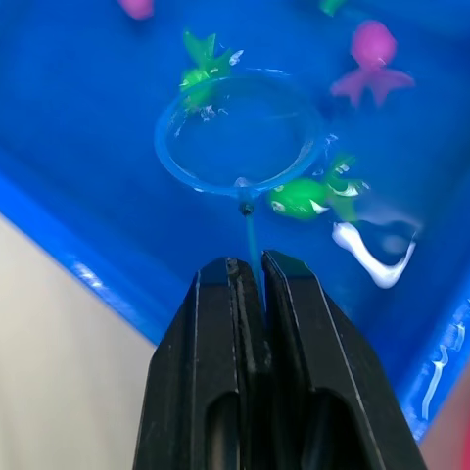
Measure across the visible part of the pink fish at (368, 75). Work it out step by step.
Actual size ≈ 2.8 cm
Endpoints: (351, 46), (383, 101)
Size in pixels = sqrt((383 - 351)^2 + (101 - 46)^2) = 64 px
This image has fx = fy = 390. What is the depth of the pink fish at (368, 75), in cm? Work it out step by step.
Distance from the camera = focal length * actual size / size in pixels = 390 * 2.8 / 64 = 17.1 cm
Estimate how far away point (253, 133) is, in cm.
16.7
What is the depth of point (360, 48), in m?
0.166
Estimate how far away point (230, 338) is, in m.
0.062
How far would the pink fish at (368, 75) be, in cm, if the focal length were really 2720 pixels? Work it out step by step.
Distance from the camera = focal length * actual size / size in pixels = 2720 * 2.8 / 64 = 119.0 cm
